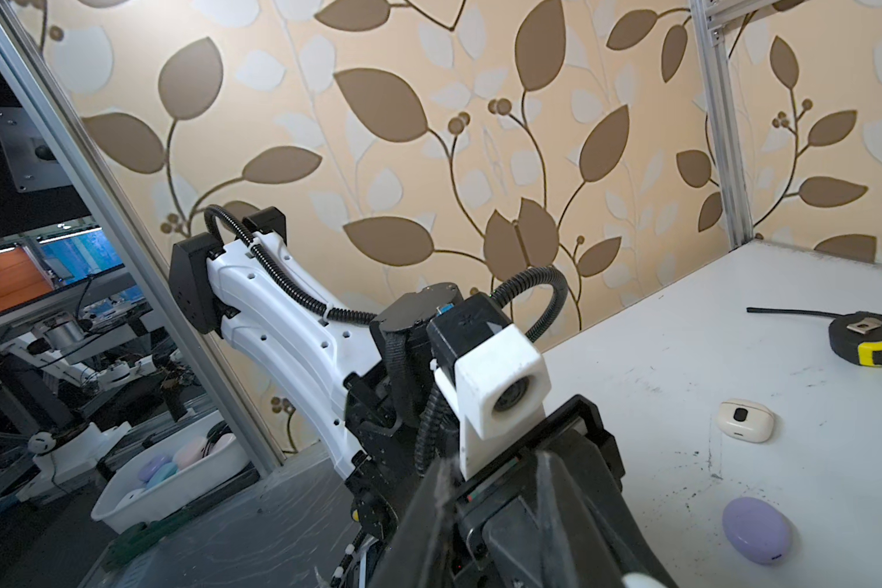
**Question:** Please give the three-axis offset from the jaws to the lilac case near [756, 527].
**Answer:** Should be 23.1 cm to the right, 25.9 cm down and 14.6 cm forward.

